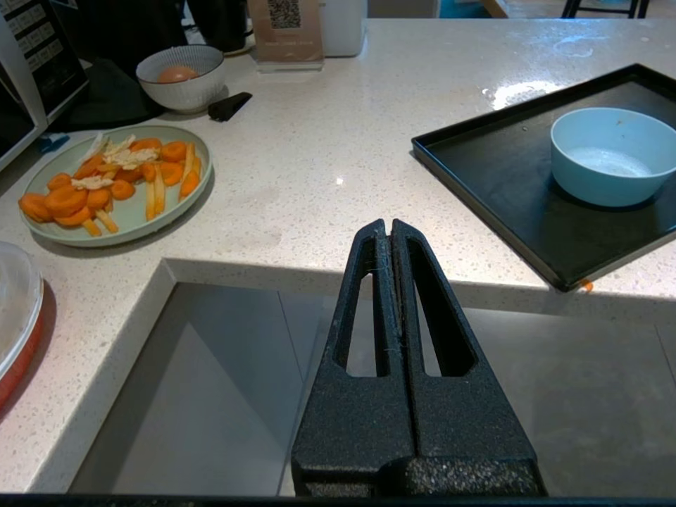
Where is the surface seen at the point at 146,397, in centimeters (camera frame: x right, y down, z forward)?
(-18.9, 14.2, 45.0)

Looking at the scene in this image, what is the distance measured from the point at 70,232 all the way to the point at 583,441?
1133 mm

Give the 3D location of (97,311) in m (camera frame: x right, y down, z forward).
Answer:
(-0.205, 0.050, 0.391)

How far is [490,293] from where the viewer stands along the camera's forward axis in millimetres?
391

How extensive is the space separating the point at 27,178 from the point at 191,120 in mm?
200

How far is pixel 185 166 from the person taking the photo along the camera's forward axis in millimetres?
508

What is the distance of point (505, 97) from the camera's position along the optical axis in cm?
59.8

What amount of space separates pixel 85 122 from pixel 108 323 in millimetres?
336

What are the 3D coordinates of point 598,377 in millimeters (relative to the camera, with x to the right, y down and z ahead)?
(672, 322, 1159)

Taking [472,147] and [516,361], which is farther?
[516,361]

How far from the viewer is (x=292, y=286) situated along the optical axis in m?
0.427

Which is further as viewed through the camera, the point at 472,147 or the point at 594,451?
the point at 594,451

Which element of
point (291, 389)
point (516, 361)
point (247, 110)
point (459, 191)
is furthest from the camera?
point (516, 361)

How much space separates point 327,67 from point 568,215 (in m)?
0.420

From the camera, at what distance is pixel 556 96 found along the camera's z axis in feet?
1.858

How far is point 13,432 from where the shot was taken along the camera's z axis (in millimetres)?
320

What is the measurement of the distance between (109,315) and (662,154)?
20.86 inches

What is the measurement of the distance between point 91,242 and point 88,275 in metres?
0.030

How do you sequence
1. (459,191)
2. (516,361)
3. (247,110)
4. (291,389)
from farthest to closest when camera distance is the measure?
1. (516,361)
2. (291,389)
3. (247,110)
4. (459,191)

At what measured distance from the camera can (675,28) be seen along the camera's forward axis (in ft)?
2.355

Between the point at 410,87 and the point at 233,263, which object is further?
the point at 410,87

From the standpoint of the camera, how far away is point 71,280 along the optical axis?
0.418 meters

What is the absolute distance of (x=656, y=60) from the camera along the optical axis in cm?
64.9
